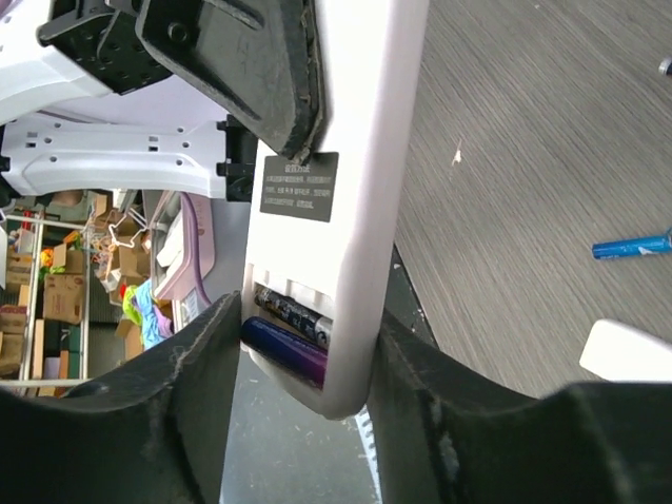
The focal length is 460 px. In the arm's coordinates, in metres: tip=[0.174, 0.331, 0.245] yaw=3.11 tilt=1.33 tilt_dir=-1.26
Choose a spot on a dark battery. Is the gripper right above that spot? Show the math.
Dark battery: pixel (311, 324)
Where the gripper would land: (609, 341)
Error right in the picture ~ 0.027 m (measured in the arm's xy plane; from this camera angle, the point appears left of the landing spot)
Error up in the picture ~ -0.010 m (measured in the arm's xy plane; from this camera angle, the point appears above the landing spot)
Picture right, in the arm's axes = (cos(yaw), sin(yaw)) = (cos(3.11), sin(3.11)) = (-1.000, 0.032)
Picture up, in the arm's axes = (-sin(yaw), cos(yaw)) = (-0.032, -1.000)
Move = error right * picture right + error up * picture up = 0.027 * (-1.000, 0.032) + (-0.010) * (-0.032, -1.000) = (-0.027, 0.011) m
Target = tip + move = (0.174, 0.331) + (-0.027, 0.011) = (0.147, 0.342) m
Distance to move = sqrt((-0.027)**2 + 0.011**2) = 0.029 m
Lined up (within 0.02 m)? 0.029 >= 0.02, so no
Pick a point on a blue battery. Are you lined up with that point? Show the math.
Blue battery: pixel (655, 245)
Where the gripper would land: (609, 341)
Error right in the picture ~ 0.035 m
Error up in the picture ~ 0.052 m
Picture right, in the arm's axes = (cos(yaw), sin(yaw)) = (cos(3.11), sin(3.11)) = (-1.000, 0.032)
Picture up, in the arm's axes = (-sin(yaw), cos(yaw)) = (-0.032, -1.000)
Move = error right * picture right + error up * picture up = 0.035 * (-1.000, 0.032) + 0.052 * (-0.032, -1.000) = (-0.037, -0.051) m
Target = tip + move = (0.174, 0.331) + (-0.037, -0.051) = (0.137, 0.280) m
Distance to move = sqrt((-0.037)**2 + (-0.051)**2) = 0.063 m
Lined up (within 0.02 m)? 0.063 >= 0.02, so no
